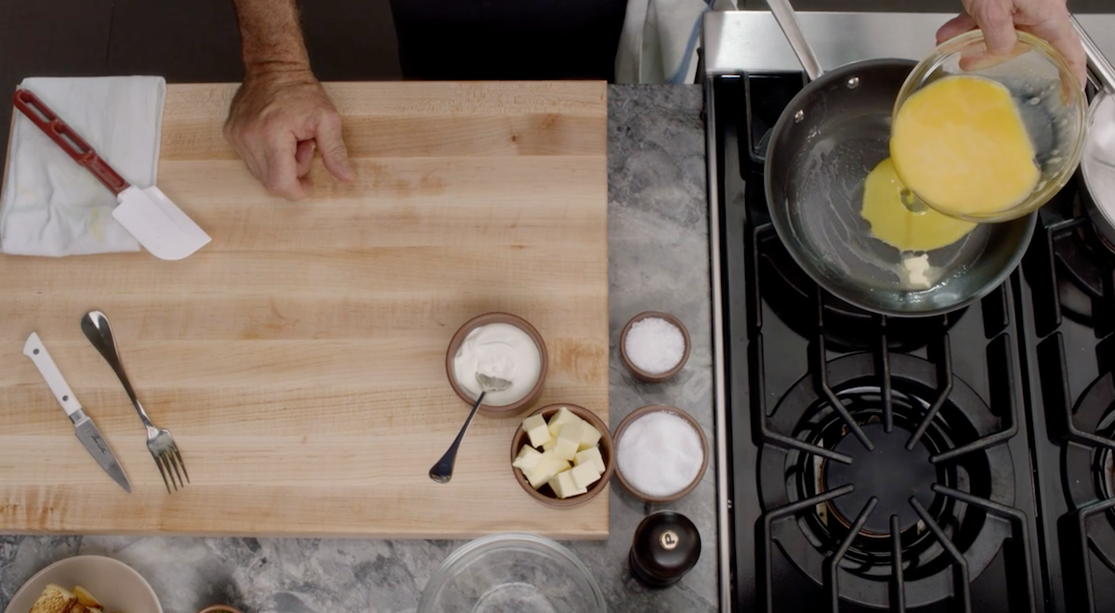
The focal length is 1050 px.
Query: Estimate, in the real 3D scene, the distance from the white-handled knife at (74,411) to the small ceramic bowl at (603,453).
Result: ~0.537 m
Query: In this picture, how far from the camera is the surface at (60,351)?
Result: ~1.088 m
Query: camera to the small ceramic bowl at (603,453) distance pls
Result: ~1.005 m
Query: From where this photo was taken, how far away is the white silicone spatula at (132,199)?
Result: ~1.118 m
Query: Tell me the distance between the camera and the metal spoon.
Result: ~1.007 m
Query: How far off is the white-handled knife from whoever took this picture?
Result: ~1.060 m
